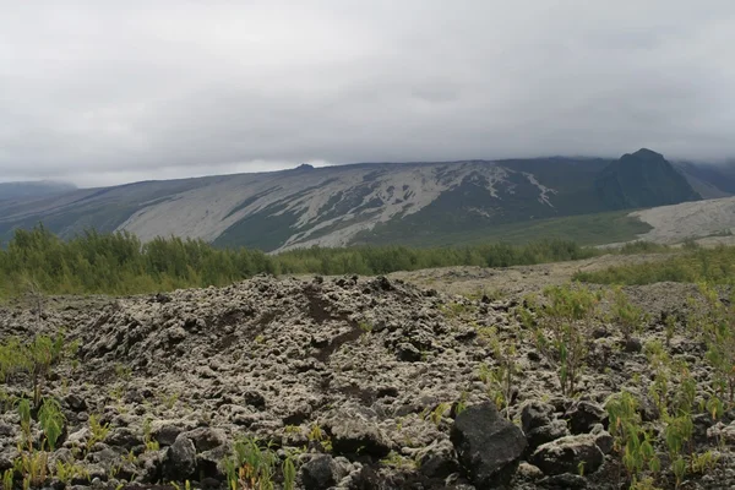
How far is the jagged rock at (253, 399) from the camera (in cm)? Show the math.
Edges: (244, 400), (265, 400)
True size ≈ 25.9 cm
Size in pixels = 265 - 244 = 21 px
Focal length ≈ 570 px
Distance = focal length · true size / size in pixels = 570 · 25.9 / 21 = 703.0 cm
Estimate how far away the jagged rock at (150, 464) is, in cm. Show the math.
Edges: (152, 451), (152, 483)
True size ≈ 28.1 cm
Size in pixels = 483 - 451 = 32 px
Distance = focal length · true size / size in pixels = 570 · 28.1 / 32 = 500.5 cm
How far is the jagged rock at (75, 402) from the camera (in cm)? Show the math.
Edges: (63, 400), (85, 400)
True size ≈ 26.1 cm
Size in pixels = 85 - 63 = 22 px
Distance = focal length · true size / size in pixels = 570 · 26.1 / 22 = 676.2 cm
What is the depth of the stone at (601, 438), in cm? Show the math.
Edges: (593, 425), (612, 450)
True size ≈ 27.8 cm
Size in pixels = √((612 - 593)² + (450 - 425)²) = 31 px
Distance = focal length · true size / size in pixels = 570 · 27.8 / 31 = 511.2 cm
